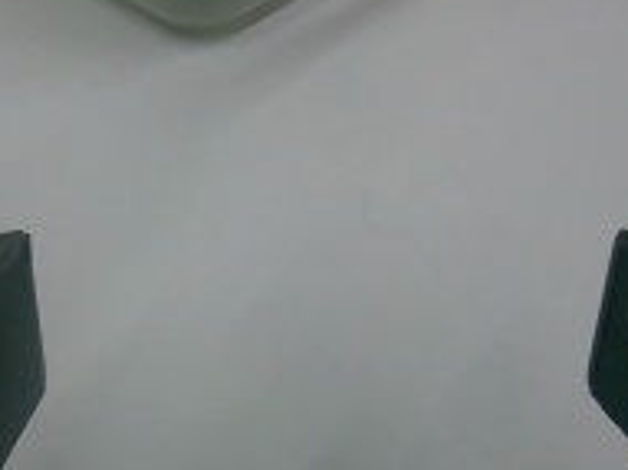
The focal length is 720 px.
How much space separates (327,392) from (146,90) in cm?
12.7

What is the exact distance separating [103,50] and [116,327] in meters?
0.123

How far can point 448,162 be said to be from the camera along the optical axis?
19.7cm

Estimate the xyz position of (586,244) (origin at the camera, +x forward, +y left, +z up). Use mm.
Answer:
(173, -64, -3)

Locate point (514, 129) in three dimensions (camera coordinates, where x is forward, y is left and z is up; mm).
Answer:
(205, -55, 29)

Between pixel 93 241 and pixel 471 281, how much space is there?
96 millimetres

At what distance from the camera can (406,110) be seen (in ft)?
0.703

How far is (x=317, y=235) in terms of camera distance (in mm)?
181

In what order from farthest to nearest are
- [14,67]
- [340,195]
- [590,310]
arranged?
1. [14,67]
2. [340,195]
3. [590,310]

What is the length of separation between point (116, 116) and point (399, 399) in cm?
12.9

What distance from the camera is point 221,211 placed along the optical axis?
188 mm

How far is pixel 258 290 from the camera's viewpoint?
16.9 cm

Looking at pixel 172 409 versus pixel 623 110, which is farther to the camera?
pixel 623 110

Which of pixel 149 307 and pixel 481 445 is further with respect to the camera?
pixel 149 307

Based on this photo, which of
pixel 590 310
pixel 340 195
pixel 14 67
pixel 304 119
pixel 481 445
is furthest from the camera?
pixel 14 67

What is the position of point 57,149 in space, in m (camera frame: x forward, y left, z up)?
(0.212, 0.077, 0.025)

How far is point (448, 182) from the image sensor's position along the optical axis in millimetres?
191

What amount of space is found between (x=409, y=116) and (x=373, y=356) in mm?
85

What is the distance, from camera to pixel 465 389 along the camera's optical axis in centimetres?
14.7

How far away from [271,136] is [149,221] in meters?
0.045

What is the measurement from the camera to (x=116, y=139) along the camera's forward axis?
0.700 feet

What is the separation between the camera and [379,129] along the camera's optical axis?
8.21 inches

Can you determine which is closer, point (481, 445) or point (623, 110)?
point (481, 445)
